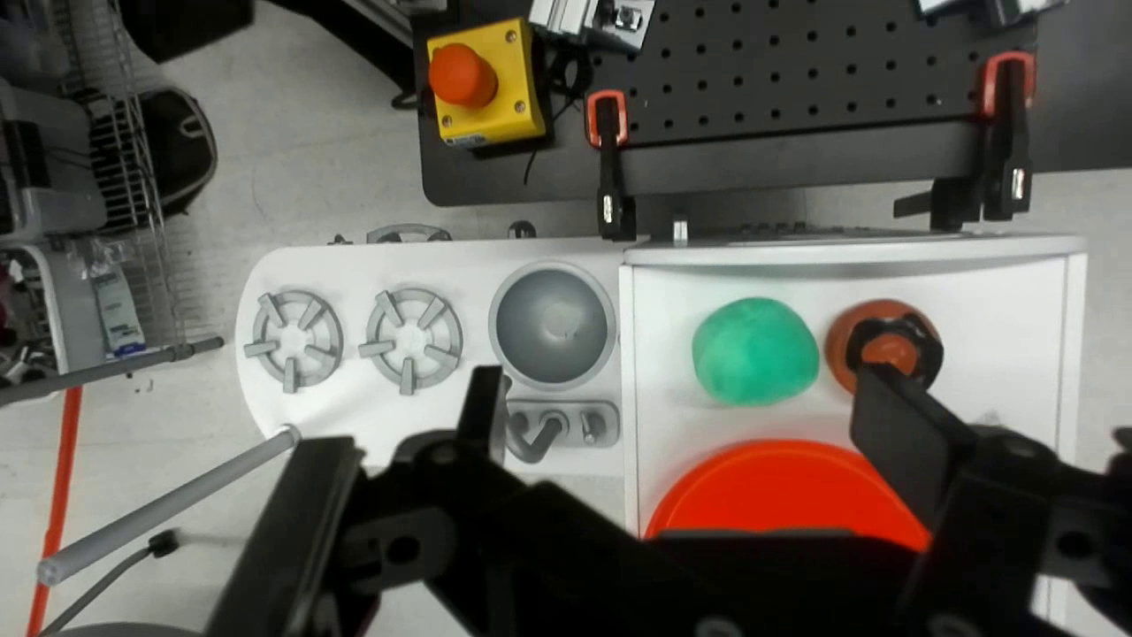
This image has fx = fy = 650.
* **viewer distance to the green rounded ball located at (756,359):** 34.2 centimetres
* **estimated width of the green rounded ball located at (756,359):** 6.5 centimetres
